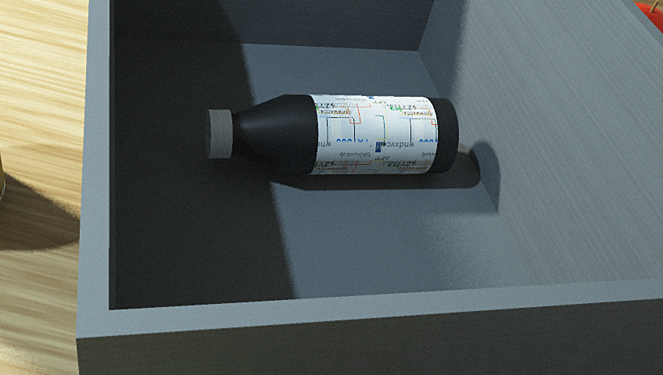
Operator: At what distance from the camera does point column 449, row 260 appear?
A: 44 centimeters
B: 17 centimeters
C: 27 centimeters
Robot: A: 44 centimeters
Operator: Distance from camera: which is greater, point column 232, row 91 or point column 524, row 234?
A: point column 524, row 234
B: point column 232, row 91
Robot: B: point column 232, row 91
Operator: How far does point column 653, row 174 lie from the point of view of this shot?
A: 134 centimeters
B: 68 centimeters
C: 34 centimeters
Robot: C: 34 centimeters
